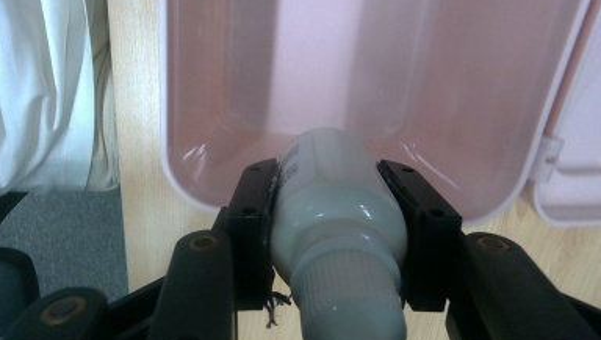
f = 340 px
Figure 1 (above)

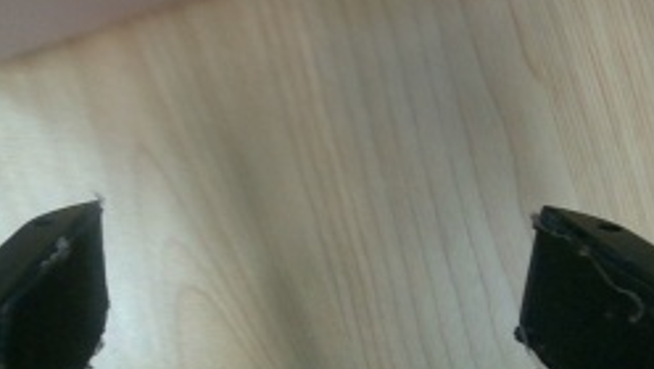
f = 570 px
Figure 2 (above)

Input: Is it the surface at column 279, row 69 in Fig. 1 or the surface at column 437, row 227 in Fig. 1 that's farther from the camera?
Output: The surface at column 279, row 69 in Fig. 1.
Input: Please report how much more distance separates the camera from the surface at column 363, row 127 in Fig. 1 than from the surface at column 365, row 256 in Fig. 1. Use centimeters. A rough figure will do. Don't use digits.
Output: Twenty centimetres.
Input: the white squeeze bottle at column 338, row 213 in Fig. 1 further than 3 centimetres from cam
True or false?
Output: True.
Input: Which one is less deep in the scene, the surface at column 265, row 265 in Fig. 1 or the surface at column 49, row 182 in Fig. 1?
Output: The surface at column 265, row 265 in Fig. 1.
